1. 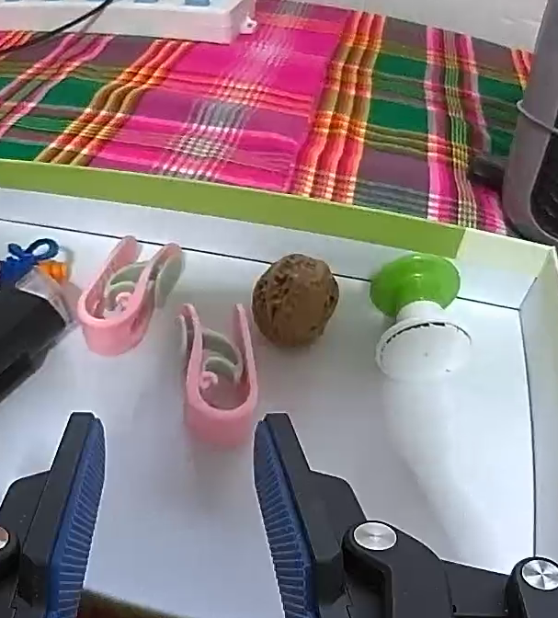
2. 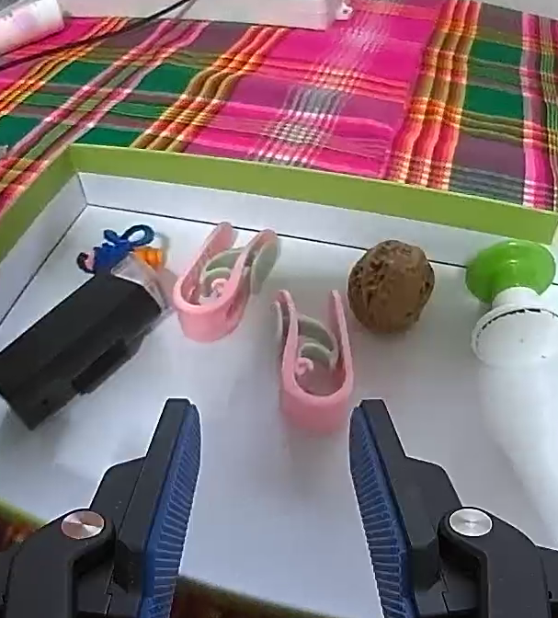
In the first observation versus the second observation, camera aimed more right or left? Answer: Right.
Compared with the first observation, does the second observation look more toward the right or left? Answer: Left.
